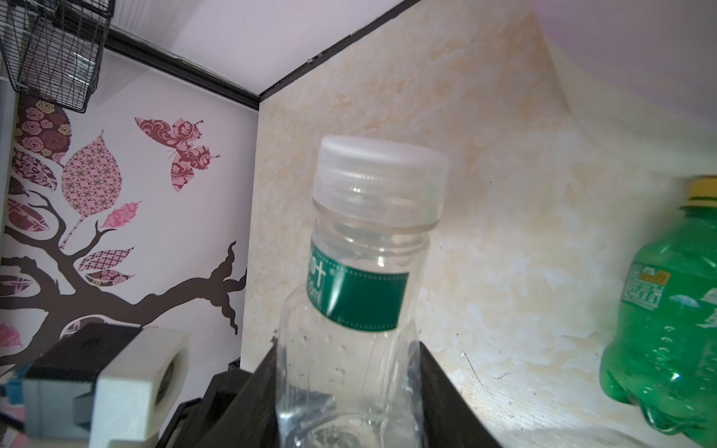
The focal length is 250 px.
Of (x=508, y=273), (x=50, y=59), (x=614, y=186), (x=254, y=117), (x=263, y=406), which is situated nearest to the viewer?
(x=263, y=406)

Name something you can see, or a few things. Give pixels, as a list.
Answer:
- clear plastic bottle (361, 303)
- black wire mesh basket (58, 51)

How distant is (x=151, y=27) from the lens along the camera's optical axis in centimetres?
53.3

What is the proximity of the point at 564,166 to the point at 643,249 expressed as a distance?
0.092 m

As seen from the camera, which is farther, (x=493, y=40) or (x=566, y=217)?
(x=493, y=40)

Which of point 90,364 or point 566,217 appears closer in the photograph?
point 90,364

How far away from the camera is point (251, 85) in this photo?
0.718 m

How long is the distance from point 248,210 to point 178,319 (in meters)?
0.319

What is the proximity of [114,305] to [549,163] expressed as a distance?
2.669 feet

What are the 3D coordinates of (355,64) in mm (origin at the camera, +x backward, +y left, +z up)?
(-469, -14, 259)

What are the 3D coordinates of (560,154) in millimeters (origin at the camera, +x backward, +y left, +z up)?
(-255, -216, 56)

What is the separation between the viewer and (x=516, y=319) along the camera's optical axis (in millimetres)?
269

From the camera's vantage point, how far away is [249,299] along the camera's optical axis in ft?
2.192

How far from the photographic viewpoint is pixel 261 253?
2.121 ft

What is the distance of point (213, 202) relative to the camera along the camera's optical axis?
70.0 centimetres

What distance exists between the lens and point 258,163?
27.50 inches

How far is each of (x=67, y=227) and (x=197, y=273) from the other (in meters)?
0.262

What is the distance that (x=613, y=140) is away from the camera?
0.228 m
